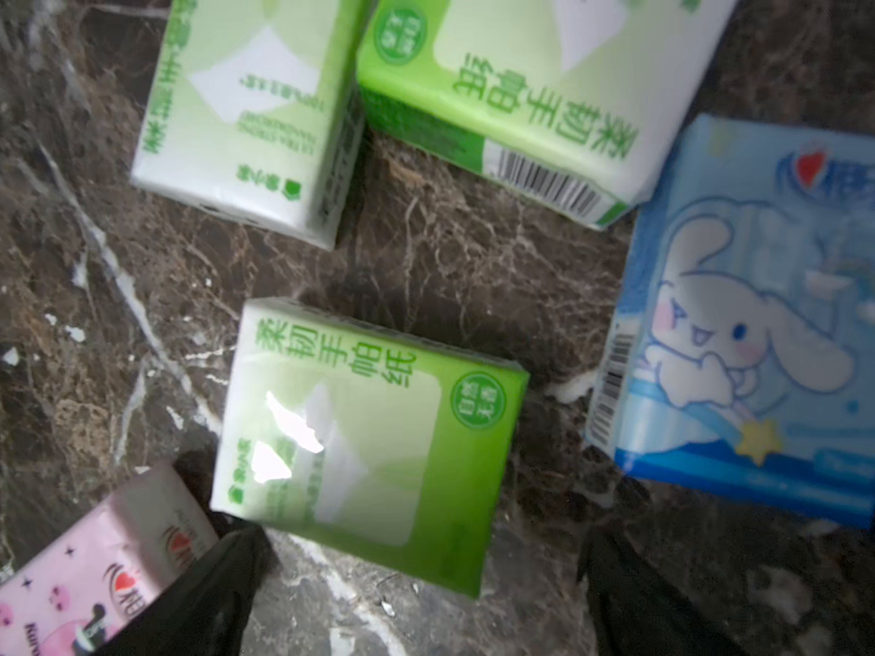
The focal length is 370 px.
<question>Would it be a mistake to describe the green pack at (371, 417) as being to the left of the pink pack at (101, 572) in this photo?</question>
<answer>yes</answer>
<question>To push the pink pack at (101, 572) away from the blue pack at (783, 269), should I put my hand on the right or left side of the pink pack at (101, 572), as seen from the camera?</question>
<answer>right</answer>
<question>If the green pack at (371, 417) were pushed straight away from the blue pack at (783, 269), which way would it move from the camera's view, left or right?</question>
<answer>left</answer>
